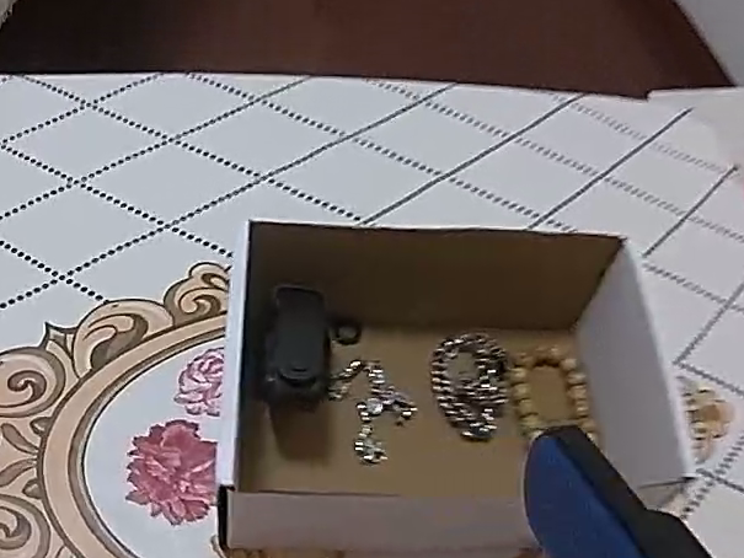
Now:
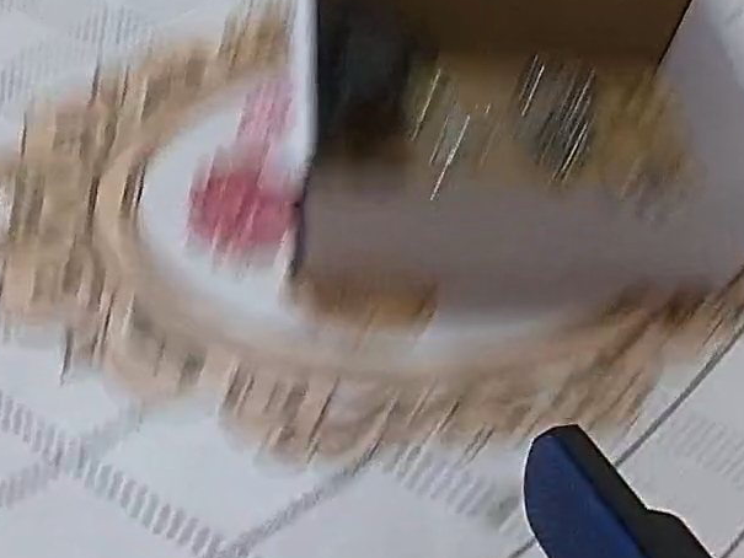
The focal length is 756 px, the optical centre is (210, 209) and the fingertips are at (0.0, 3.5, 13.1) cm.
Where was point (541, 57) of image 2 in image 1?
[459, 330]
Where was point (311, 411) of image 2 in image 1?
out of view
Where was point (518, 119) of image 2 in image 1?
[433, 393]
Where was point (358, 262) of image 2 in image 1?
[273, 539]
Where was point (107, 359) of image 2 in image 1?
out of view
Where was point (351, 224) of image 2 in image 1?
[266, 508]
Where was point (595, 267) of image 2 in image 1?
[492, 540]
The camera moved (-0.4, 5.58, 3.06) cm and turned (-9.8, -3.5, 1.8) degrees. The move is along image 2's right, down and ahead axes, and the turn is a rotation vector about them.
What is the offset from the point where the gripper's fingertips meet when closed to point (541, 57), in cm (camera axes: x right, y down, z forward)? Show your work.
Same point in image 1: (459, 330)
Lens distortion: too large to triangulate
Depth ≈ 31.0 cm
Right of the camera ≈ 14.8 cm
Down from the camera ≈ -6.8 cm
Offset = (right, down, depth) - fingertips = (14.8, -6.8, 31.0) - (0.0, 3.5, 13.1) = (14.8, -10.3, 17.9) cm
Would closing now pinch that exact spot? no
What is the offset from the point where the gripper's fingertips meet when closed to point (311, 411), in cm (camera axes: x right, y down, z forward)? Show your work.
Same point in image 1: out of view, so can't triangulate
Depth ≈ 25.1 cm
Right of the camera ≈ 3.5 cm
Down from the camera ≈ 6.9 cm
Offset = (right, down, depth) - fingertips = (3.5, 6.9, 25.1) - (0.0, 3.5, 13.1) = (3.5, 3.4, 12.0) cm
Would closing now pinch that exact spot? no
